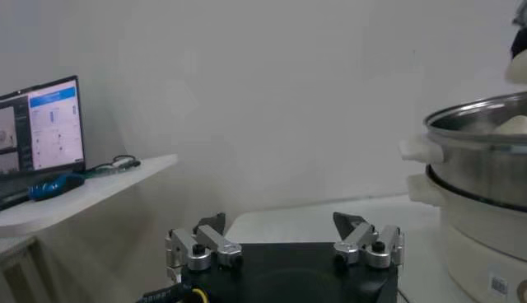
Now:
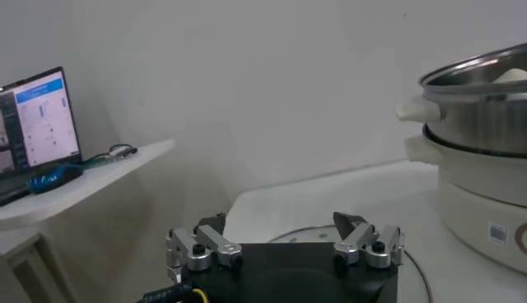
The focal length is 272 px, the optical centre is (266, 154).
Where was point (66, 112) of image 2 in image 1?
[75, 119]
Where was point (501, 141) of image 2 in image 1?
[504, 191]
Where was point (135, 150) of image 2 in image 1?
[138, 163]
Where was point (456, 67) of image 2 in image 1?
[463, 108]
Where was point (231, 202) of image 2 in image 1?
[231, 222]
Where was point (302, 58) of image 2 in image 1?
[311, 85]
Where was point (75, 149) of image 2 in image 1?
[80, 156]
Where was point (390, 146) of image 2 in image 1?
[393, 178]
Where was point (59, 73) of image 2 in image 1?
[73, 82]
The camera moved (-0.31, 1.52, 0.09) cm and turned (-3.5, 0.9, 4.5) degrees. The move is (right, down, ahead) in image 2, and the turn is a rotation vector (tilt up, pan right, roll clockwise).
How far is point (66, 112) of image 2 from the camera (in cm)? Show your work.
Same point in image 1: (75, 119)
Lens distortion: small
With the camera's turn undone = (75, 119) rotated by (3.5, -0.9, -4.5) degrees = (64, 117)
Shift in y = 117 - 112 = 5 px, too small to triangulate
Estimated depth: about 67.3 cm
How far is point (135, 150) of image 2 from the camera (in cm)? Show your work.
Same point in image 1: (138, 163)
Lens distortion: small
With the camera's turn undone = (138, 163) rotated by (3.5, -0.9, -4.5) degrees = (133, 157)
Shift in y = 157 - 150 = 7 px, too small to triangulate
Estimated depth: about 60.2 cm
